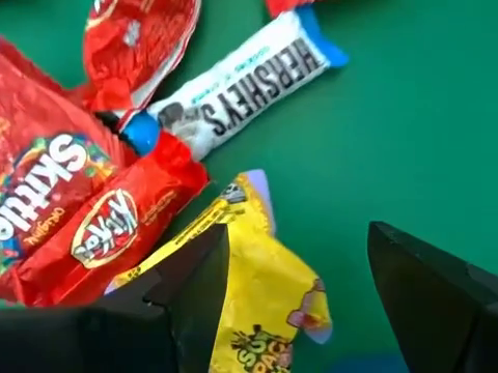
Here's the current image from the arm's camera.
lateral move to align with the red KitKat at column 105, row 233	7 centimetres left
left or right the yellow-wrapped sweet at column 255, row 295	left
